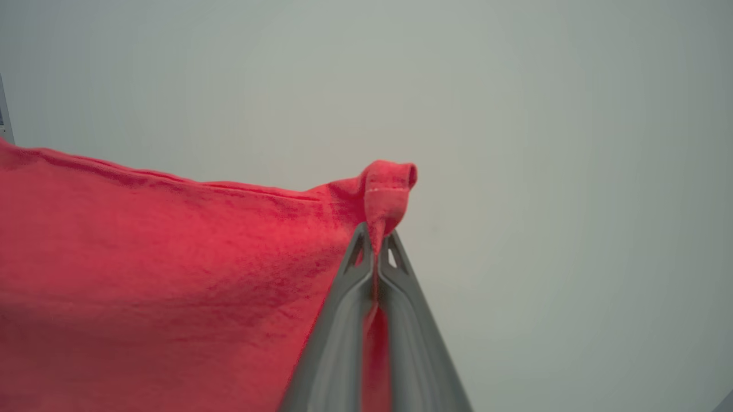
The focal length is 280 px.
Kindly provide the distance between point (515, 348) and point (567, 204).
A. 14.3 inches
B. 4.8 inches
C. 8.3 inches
C
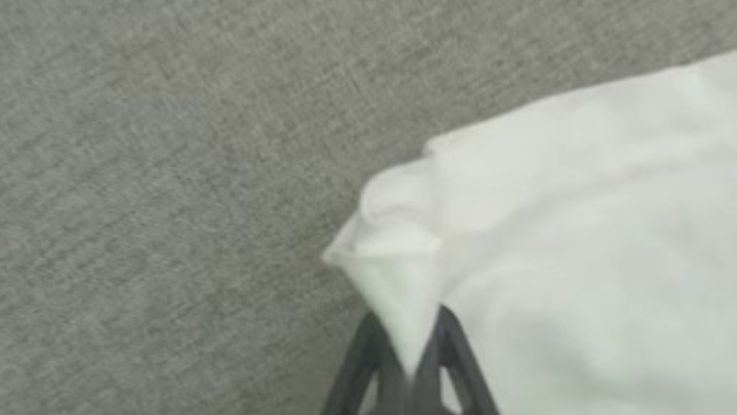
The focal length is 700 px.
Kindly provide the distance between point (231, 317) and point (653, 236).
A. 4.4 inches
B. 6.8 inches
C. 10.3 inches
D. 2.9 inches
D
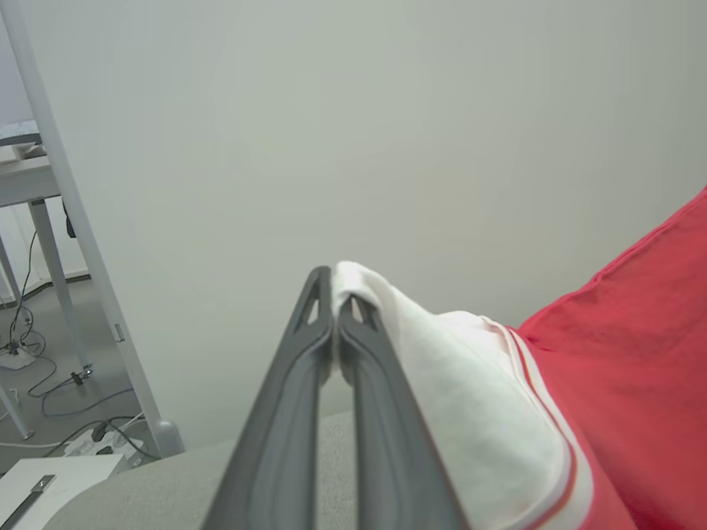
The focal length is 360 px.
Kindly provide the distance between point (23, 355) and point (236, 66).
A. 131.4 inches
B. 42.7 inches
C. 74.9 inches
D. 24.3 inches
C
